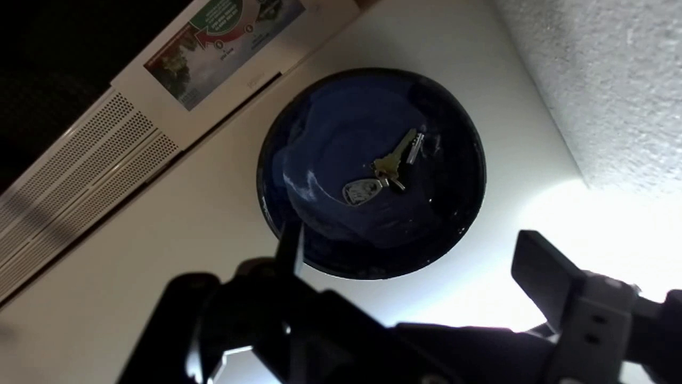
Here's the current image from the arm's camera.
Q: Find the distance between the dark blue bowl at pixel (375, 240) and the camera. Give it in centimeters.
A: approx. 39.0 centimeters
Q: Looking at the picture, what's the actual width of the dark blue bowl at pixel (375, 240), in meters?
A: approx. 0.183 meters
